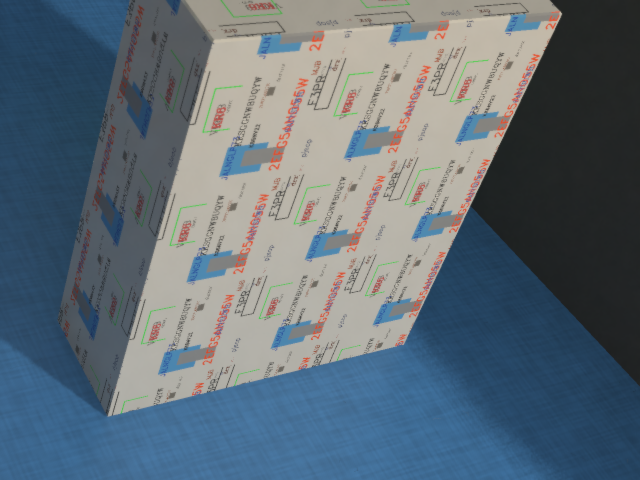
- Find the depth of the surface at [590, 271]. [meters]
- Maybe 0.711 m.
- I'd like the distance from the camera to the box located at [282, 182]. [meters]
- 0.530 m.
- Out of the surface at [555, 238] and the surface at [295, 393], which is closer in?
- The surface at [295, 393] is nearer.
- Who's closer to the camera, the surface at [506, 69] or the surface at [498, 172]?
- I'd say the surface at [506, 69].
